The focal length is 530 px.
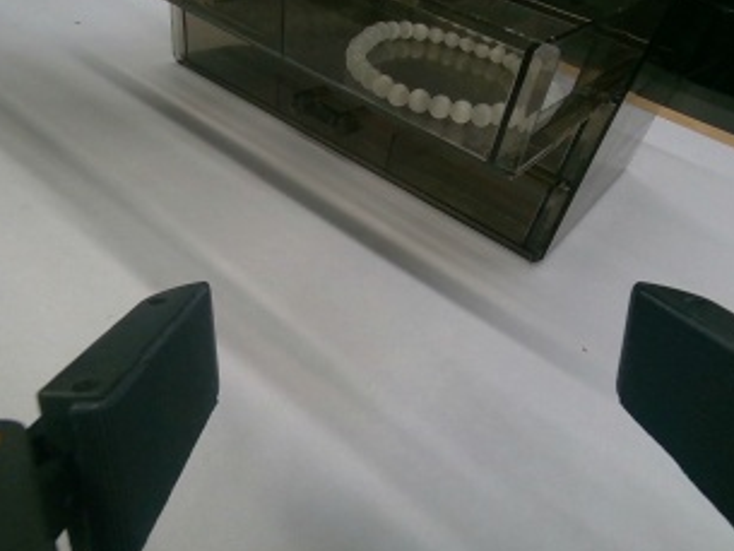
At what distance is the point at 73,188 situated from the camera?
20.3 cm

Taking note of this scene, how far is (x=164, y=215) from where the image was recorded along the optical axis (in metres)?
0.200

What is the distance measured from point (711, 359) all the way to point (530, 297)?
127mm

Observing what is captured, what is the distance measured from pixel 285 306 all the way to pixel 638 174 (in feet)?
0.767

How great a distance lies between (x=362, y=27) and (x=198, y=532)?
0.129 m

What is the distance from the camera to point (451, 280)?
20.0 cm

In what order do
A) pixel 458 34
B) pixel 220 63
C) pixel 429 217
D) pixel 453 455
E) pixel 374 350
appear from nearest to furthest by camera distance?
pixel 458 34, pixel 453 455, pixel 374 350, pixel 429 217, pixel 220 63

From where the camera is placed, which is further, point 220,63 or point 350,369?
point 220,63

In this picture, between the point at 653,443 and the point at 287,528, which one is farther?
the point at 653,443

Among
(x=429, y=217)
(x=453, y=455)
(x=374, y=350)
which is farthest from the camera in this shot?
(x=429, y=217)

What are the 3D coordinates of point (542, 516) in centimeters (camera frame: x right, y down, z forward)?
(4.6, 6.3, 13.6)

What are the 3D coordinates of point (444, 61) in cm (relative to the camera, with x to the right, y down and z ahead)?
(1.8, -5.0, 12.2)

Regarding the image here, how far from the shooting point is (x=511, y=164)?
12.5 cm

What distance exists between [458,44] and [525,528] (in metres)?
0.119

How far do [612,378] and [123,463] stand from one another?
160 millimetres

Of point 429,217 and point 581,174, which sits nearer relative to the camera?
point 581,174

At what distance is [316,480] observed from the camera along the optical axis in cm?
13.3

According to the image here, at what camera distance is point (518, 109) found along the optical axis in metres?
0.116

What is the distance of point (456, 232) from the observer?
0.225m

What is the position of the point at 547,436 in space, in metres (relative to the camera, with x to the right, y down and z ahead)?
(0.054, 0.048, 0.155)

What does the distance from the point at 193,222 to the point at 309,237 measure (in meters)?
0.044

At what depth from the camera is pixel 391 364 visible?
0.541 ft

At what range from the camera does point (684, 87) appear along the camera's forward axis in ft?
4.980
